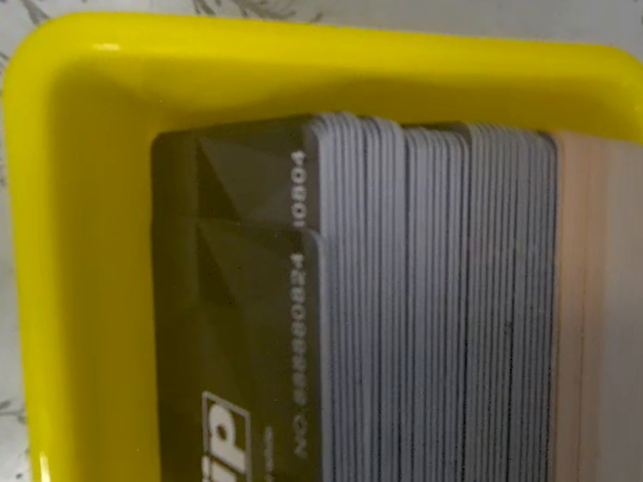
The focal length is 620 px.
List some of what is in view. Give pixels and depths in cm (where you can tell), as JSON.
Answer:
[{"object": "credit cards", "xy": [435, 375], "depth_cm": 8.7}, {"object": "yellow tray", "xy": [82, 281]}]

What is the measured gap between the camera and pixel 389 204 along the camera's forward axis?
8.5cm

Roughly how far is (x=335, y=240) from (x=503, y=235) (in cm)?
2.4

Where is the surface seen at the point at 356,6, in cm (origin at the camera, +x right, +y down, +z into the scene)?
(0.8, -4.5, 12.9)

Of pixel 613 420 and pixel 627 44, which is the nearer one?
pixel 613 420

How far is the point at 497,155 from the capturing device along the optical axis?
8.5cm

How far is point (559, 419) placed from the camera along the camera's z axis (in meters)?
0.088

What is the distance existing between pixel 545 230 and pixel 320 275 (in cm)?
3.3

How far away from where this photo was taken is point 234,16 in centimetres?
12.9

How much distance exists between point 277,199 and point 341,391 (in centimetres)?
2.6

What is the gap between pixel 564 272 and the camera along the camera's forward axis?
0.087m

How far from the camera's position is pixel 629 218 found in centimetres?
8.7

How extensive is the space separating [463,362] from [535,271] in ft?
0.053

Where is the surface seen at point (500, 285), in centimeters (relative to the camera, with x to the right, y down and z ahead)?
(2.6, 0.6, 8.6)

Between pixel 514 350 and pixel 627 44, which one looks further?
pixel 627 44

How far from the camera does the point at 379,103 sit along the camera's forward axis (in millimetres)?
97

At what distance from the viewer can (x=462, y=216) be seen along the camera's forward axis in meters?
0.086
